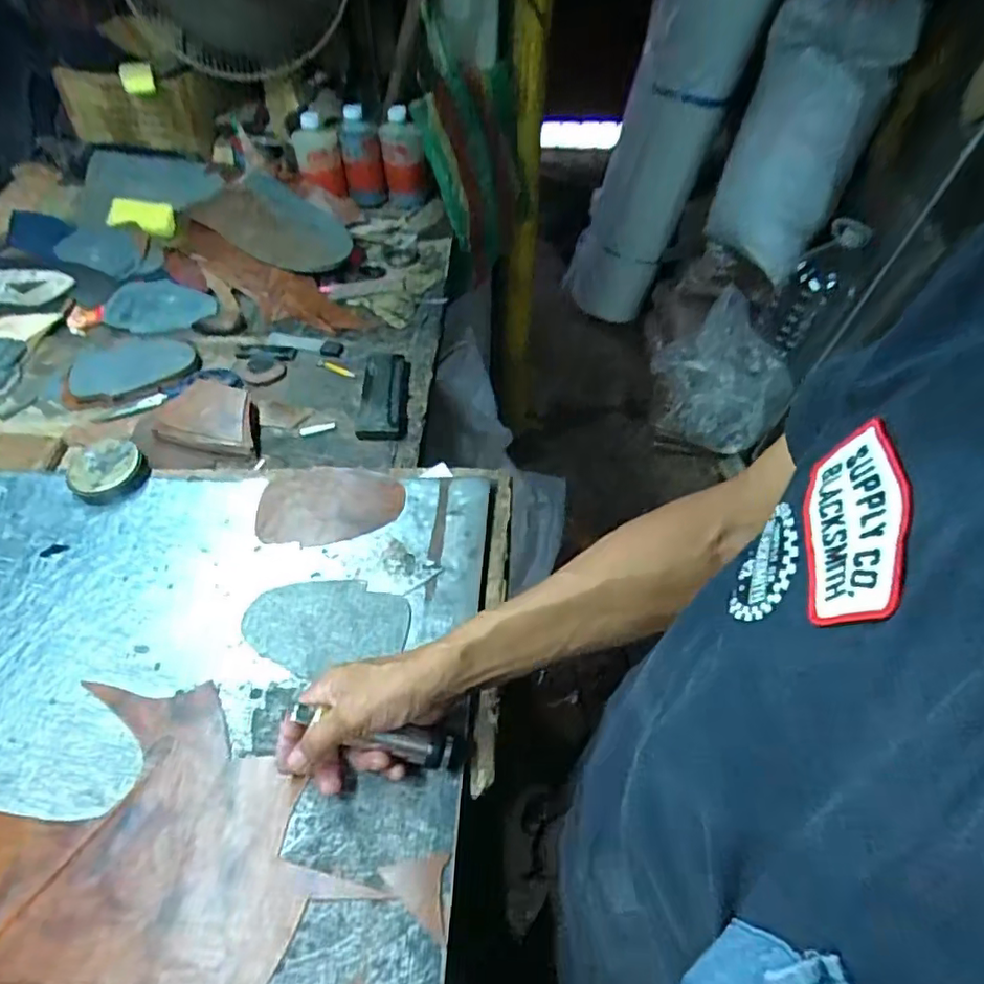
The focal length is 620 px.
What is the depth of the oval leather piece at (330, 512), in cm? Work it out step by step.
Edge pixels: (257, 507), (403, 507)
True size ≈ 15.2 cm
Size in the image = 403 − 257 = 146 px
Depth = focal length × true size / size in the image = 620 × 15.2 / 146 = 64.5 cm
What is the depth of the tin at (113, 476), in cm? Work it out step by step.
Edge pixels: (65, 472), (150, 472)
True size ≈ 9.2 cm
Size in the image = 150 − 65 = 85 px
Depth = focal length × true size / size in the image = 620 × 9.2 / 85 = 67.1 cm
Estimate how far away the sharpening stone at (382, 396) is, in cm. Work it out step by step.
Edge pixels: (385, 353), (380, 440)
True size ≈ 11.2 cm
Size in the image = √((385 − 380)² + (440 − 353)²) = 87 px
Depth = focal length × true size / size in the image = 620 × 11.2 / 87 = 79.8 cm
